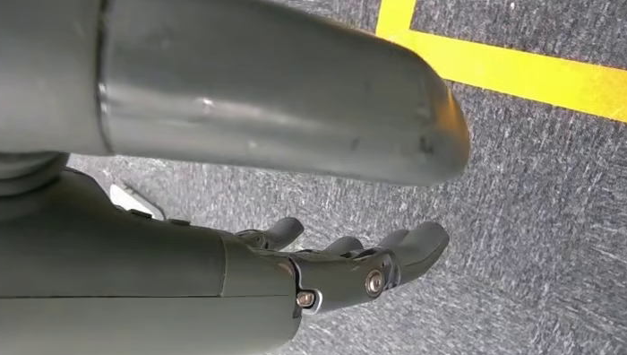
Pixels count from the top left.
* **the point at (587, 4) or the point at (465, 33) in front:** point at (587, 4)
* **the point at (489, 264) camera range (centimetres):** 66
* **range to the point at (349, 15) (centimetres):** 72
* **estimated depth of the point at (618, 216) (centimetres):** 52
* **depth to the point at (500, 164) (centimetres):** 61
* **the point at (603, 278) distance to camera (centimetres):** 55
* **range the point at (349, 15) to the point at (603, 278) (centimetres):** 61
